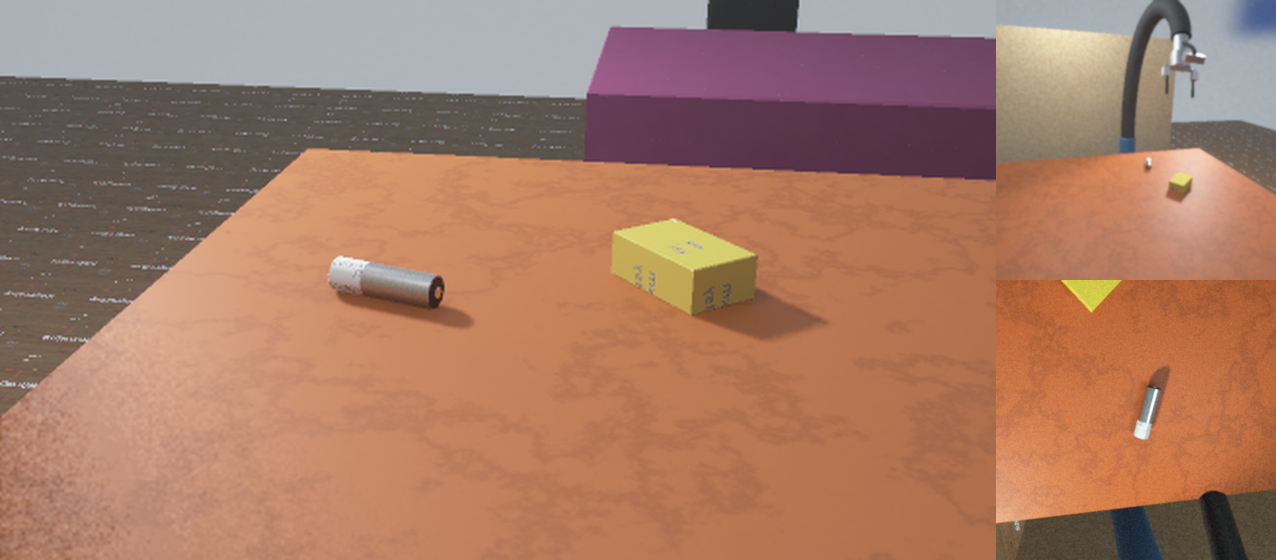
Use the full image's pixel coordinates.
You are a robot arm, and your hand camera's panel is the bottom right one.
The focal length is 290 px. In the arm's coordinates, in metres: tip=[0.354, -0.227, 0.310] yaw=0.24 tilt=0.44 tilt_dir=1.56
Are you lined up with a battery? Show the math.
Battery: at (1147, 412)
Spot straight below the gripper: (1081, 381)
Error right in the image ≈ 0.086 m
Error up in the image ≈ -0.041 m
Image right, in the arm's axes = (cos(yaw), sin(yaw)) = (cos(0.24), sin(0.24)) = (0.971, 0.238)
Image up, in the arm's axes = (-sin(yaw), cos(yaw)) = (-0.238, 0.971)
Move = error right * image right + error up * image up = 0.086 * (0.971, 0.238) + (-0.041) * (-0.238, 0.971) = (0.093, -0.019) m
Goal = tip + move = (0.354, -0.227) + (0.093, -0.019) = (0.447, -0.246) m
Distance to move = sqrt(0.093^2 + (-0.019)^2) = 0.095 m
Lined up (within 0.02 m)? 0.095 >= 0.02, so no
